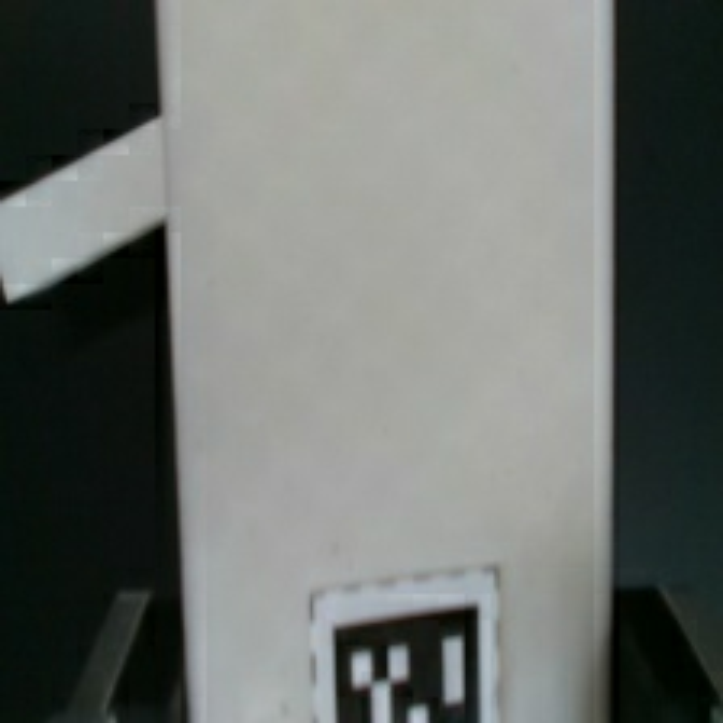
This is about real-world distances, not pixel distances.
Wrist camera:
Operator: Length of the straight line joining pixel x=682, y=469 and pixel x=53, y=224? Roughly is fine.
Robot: 28 cm.
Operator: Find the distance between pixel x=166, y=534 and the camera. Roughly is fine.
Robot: 24 cm.
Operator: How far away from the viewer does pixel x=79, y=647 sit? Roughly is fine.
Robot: 24 cm.
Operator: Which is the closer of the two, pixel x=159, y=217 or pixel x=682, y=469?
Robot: Pixel x=159, y=217.
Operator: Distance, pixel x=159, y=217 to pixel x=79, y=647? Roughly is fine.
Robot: 13 cm.
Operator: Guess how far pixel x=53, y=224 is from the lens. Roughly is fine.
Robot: 19 cm.
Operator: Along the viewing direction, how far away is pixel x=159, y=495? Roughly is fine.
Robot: 23 cm.
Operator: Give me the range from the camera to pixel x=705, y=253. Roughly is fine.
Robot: 24 cm.
